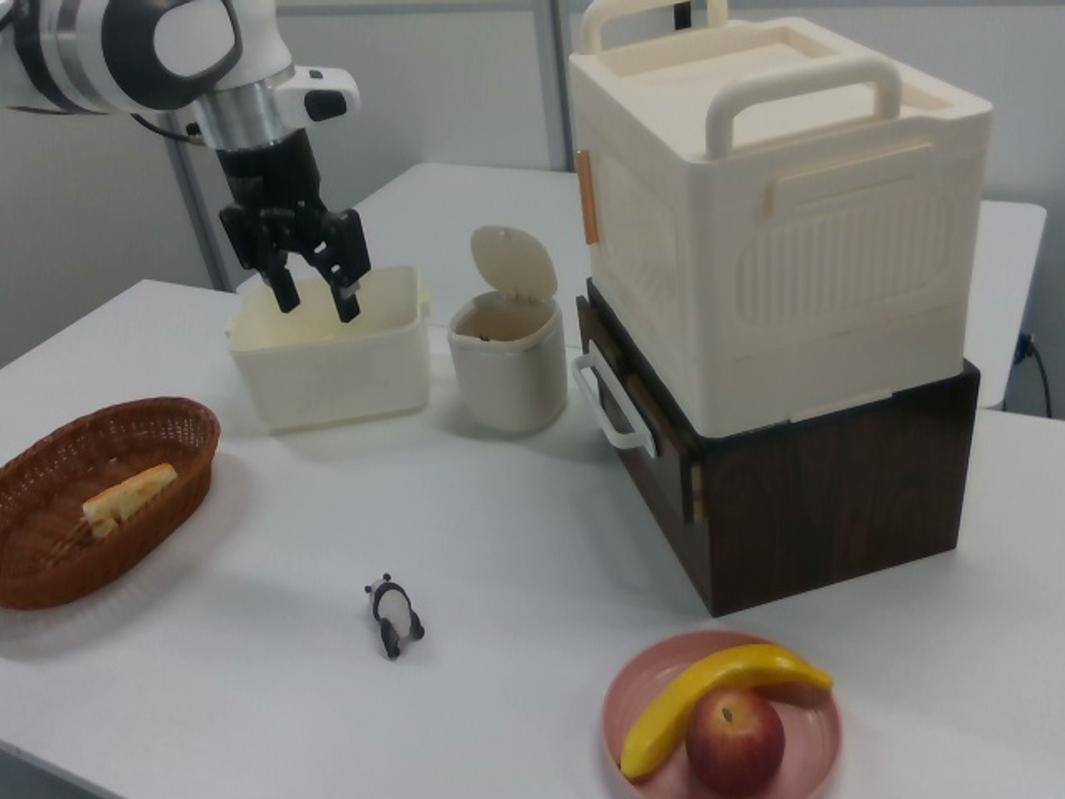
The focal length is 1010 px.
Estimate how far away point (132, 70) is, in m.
0.672
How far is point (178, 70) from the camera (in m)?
0.690
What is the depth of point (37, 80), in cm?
70.8
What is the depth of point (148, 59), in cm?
67.3
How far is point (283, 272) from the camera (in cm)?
92.8
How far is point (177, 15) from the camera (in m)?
0.680
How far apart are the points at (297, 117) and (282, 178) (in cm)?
5.2
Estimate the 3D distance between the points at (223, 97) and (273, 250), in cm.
16.5
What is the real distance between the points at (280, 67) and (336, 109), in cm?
5.2
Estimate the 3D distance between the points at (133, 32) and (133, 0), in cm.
2.0
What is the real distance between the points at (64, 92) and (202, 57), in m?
0.101
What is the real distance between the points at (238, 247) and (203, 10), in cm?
25.4
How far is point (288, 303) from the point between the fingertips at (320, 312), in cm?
3.6
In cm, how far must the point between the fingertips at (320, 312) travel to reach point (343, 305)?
4.7
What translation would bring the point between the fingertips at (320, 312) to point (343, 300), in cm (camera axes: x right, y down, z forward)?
2.9, -0.7, -3.8
